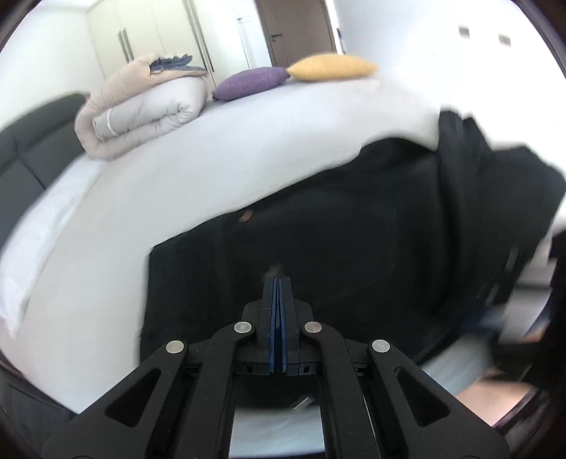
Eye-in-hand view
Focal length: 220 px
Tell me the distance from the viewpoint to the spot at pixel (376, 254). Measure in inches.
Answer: 7 inches
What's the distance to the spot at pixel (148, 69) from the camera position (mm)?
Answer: 675 millimeters
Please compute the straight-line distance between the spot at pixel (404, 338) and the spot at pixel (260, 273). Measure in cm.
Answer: 13 centimeters
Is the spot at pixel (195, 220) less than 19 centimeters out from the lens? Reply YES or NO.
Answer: NO
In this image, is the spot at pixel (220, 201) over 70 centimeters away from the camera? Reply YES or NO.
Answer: NO
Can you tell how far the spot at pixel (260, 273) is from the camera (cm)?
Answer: 19 centimeters
